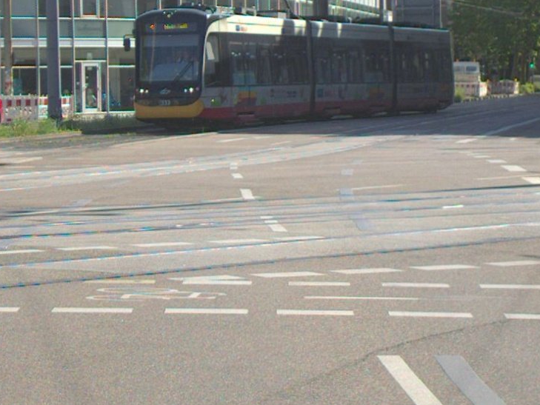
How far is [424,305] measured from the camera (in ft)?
55.0

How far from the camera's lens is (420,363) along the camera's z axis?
45.5 feet

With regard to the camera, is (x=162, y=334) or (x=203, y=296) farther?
(x=203, y=296)

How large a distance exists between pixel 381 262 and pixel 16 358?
250 inches

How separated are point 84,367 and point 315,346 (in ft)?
5.35

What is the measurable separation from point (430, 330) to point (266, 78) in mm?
58398

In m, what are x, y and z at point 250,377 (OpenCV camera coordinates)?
(-0.10, 0.89, 13.08)

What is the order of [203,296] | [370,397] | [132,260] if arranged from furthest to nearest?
[132,260], [203,296], [370,397]

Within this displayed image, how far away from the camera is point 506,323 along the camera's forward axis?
1580 cm

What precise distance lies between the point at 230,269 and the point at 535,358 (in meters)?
5.37

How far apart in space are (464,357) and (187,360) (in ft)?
5.14

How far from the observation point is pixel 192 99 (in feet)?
232

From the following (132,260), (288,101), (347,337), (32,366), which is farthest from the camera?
(288,101)

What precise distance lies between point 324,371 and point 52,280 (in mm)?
5254

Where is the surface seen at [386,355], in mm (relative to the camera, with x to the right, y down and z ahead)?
(639, 837, 14151)

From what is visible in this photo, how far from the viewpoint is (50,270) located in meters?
19.3

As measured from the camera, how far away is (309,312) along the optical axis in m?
16.2

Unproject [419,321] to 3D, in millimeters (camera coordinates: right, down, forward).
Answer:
(922, 729, 15812)

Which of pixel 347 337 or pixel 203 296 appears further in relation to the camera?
pixel 203 296

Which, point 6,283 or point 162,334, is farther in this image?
point 6,283

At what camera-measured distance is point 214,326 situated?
15.4 metres

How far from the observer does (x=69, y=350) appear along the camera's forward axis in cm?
1419

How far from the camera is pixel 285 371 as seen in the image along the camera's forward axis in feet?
43.9
